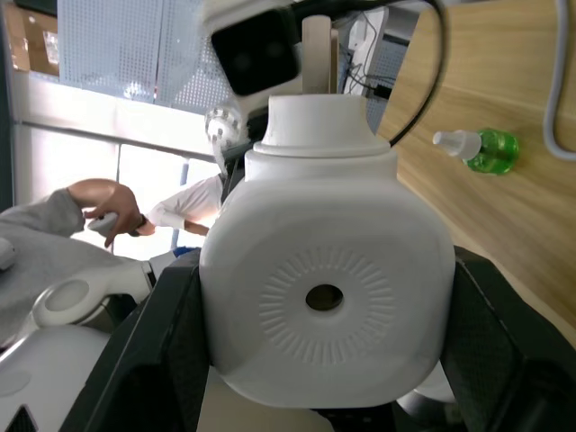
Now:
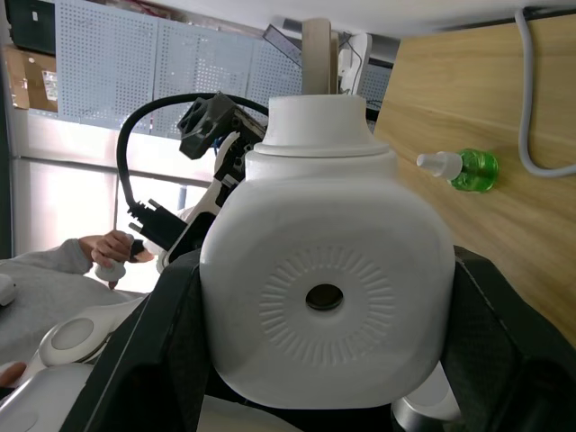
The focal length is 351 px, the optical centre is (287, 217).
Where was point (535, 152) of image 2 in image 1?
[561, 134]
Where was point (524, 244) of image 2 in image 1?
[540, 230]
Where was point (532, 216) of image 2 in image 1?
[551, 201]
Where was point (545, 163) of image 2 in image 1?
[571, 145]
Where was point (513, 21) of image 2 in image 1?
out of view
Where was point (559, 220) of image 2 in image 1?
out of view
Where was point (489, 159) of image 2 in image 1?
[509, 140]
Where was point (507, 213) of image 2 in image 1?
[524, 197]
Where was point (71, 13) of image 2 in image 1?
out of view
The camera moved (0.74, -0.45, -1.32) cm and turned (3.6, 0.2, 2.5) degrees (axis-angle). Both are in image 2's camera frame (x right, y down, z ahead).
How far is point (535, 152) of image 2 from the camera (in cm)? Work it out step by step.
Same point in image 1: (561, 134)
Lens distortion: too large to triangulate
Depth by eye ~ 34.9 cm
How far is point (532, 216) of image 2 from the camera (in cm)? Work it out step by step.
Same point in image 1: (551, 201)
Lens distortion: too large to triangulate
Depth by eye ~ 34.7 cm
